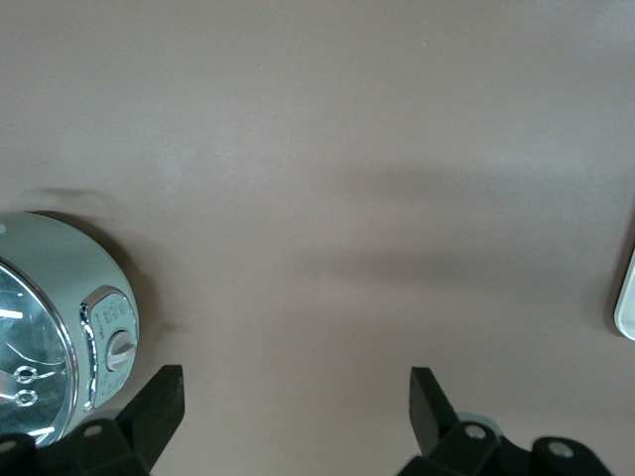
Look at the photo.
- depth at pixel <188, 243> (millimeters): 451
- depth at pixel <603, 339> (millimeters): 473
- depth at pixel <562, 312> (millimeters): 466
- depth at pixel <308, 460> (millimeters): 506
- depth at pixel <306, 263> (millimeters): 456
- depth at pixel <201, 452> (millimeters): 505
